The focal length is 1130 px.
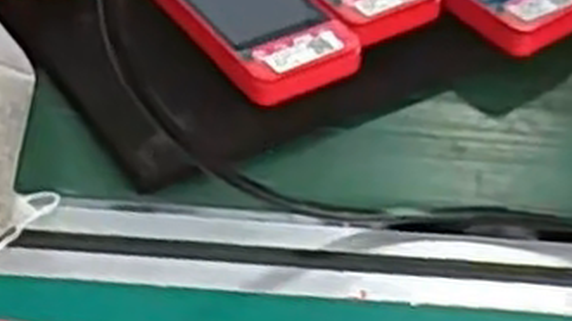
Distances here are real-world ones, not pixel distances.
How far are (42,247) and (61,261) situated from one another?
1.0 cm

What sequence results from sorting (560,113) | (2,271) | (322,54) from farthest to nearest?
(560,113) → (322,54) → (2,271)

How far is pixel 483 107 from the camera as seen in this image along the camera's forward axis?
22.79 inches

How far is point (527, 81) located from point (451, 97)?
4.7 cm

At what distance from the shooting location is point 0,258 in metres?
0.462

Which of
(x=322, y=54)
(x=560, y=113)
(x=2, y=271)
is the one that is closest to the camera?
(x=2, y=271)

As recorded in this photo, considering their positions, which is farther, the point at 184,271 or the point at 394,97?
the point at 394,97

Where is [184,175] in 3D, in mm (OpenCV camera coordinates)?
(-45, 7, 502)

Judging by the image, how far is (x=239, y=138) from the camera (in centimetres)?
51.8

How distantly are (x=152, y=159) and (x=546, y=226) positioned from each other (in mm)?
182

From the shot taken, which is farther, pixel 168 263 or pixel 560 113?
pixel 560 113

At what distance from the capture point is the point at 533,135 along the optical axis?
0.579 meters

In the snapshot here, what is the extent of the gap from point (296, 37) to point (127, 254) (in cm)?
13.9

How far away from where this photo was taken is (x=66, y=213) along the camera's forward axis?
48.6cm

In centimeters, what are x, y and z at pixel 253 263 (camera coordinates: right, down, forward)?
(-1.4, 4.4, 48.2)

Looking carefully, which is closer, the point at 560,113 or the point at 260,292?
the point at 260,292

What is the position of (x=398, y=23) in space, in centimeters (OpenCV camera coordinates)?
(5.6, -6.9, 57.2)

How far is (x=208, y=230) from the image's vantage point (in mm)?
494

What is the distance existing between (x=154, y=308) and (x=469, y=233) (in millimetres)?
151

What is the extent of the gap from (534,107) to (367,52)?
0.093 m

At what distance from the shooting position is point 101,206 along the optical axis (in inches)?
19.43

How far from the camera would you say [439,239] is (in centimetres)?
51.5

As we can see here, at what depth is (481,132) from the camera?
1.879 ft
